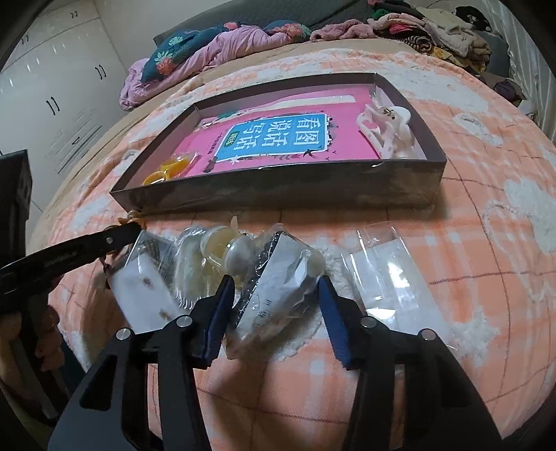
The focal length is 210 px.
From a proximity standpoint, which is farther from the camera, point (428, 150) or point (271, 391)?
point (428, 150)

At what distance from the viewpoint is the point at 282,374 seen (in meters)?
0.096

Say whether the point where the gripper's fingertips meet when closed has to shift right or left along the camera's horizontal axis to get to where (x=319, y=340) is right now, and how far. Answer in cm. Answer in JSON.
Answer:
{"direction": "right", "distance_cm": 2.3}

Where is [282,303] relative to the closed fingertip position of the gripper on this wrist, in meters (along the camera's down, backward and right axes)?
(-0.001, 0.032, 0.002)

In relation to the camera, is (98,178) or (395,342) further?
(98,178)

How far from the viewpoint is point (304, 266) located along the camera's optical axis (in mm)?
105

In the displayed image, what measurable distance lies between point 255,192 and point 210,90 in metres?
0.539

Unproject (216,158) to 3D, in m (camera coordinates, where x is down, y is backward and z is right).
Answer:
(-0.077, -0.220, -0.065)

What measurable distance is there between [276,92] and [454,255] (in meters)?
0.309

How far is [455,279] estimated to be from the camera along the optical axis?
0.302 feet

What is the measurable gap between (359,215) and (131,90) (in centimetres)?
180.5

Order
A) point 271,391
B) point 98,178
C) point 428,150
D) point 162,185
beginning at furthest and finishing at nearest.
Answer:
point 98,178, point 162,185, point 428,150, point 271,391

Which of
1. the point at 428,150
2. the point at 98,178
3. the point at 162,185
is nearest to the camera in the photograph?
the point at 428,150

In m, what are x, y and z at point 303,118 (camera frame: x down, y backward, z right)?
(-0.130, -0.227, 0.032)

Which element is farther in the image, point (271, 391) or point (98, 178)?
point (98, 178)

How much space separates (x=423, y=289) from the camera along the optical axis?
0.093 meters

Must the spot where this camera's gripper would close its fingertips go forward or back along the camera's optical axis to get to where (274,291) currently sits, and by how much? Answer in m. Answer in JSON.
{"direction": "back", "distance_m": 0.031}

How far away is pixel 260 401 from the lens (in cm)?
8.8

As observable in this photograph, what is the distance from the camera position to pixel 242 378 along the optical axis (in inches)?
3.87

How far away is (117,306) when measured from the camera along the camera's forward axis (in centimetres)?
14.7

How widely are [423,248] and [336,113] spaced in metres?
0.191

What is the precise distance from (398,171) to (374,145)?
0.065 metres

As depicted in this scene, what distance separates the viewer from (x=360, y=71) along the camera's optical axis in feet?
1.138

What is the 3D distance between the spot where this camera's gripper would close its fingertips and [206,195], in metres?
0.086

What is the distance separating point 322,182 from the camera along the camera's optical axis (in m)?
0.127

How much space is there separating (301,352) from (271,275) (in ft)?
0.156

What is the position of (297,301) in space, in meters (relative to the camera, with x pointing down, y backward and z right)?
(0.037, -0.101, 0.011)
